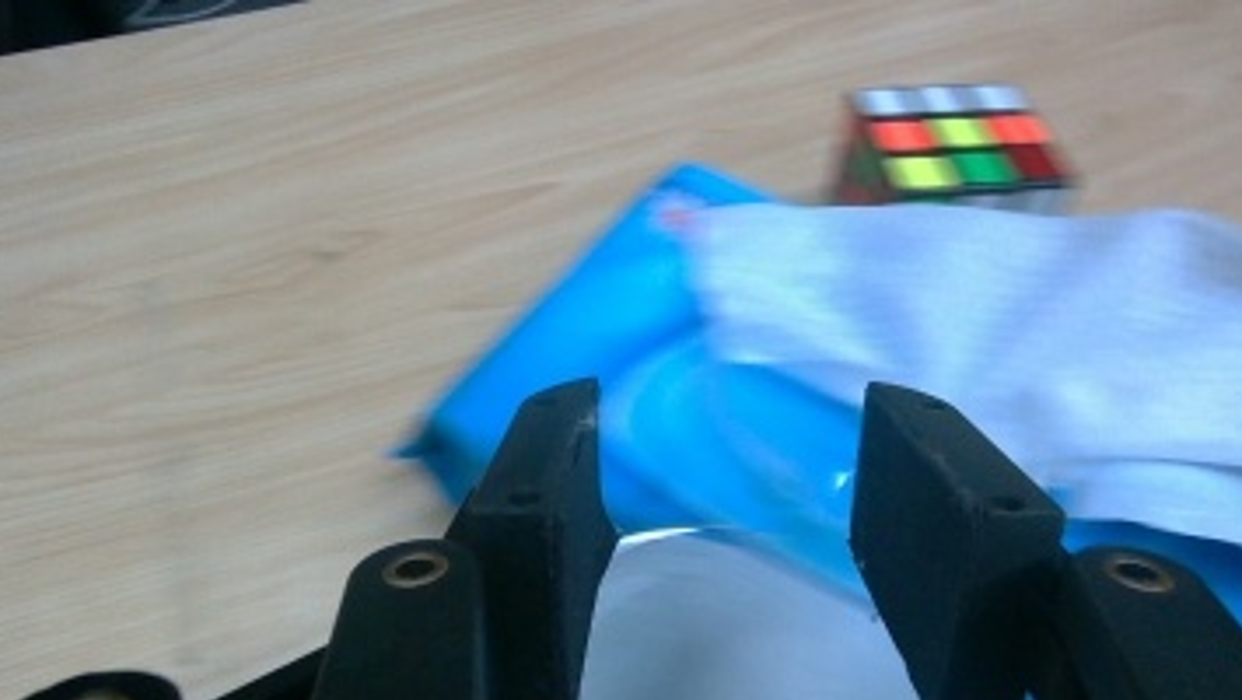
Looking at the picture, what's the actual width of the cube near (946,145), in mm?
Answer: 64 mm
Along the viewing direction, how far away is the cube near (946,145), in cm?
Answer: 23.9 cm
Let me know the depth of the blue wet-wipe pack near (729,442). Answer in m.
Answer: 0.228 m
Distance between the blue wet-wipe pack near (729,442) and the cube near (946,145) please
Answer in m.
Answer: 0.117 m
